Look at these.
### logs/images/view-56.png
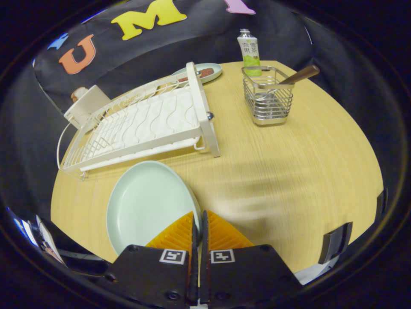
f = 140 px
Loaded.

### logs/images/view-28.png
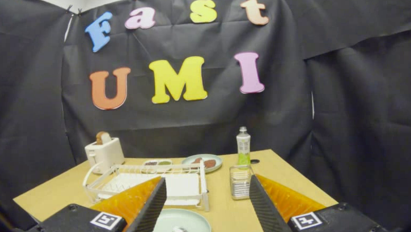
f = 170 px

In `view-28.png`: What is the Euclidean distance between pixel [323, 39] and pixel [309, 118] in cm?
60.0
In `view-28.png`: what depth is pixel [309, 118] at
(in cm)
98.2
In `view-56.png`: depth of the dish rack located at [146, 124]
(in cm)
32.1
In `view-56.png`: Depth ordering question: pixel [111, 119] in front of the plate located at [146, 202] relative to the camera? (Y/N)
N
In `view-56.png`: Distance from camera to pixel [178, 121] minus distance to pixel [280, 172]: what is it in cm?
10.3
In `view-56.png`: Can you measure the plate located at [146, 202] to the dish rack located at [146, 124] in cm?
22.7
